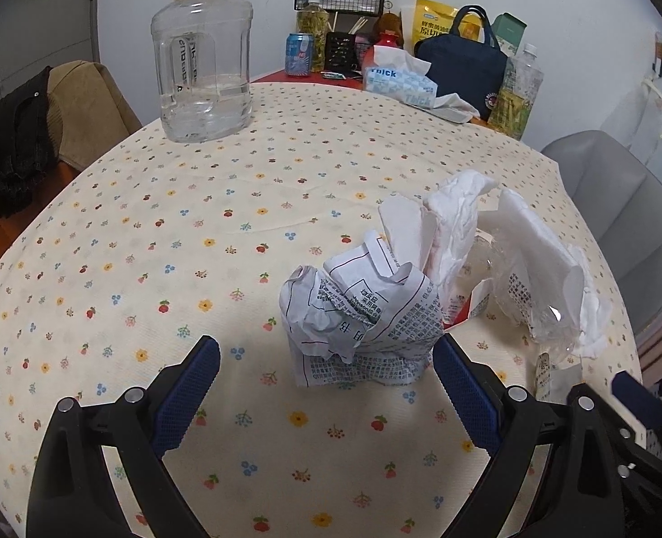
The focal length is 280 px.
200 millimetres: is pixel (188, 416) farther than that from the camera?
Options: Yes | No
No
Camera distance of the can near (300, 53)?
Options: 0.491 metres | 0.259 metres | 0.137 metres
0.491 metres
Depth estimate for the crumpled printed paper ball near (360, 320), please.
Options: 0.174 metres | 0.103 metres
0.103 metres
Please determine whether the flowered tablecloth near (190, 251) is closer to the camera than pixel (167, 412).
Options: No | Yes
No
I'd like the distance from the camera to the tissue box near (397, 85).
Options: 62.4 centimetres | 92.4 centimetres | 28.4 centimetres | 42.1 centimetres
42.1 centimetres
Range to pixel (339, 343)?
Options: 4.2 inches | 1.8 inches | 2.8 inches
4.2 inches
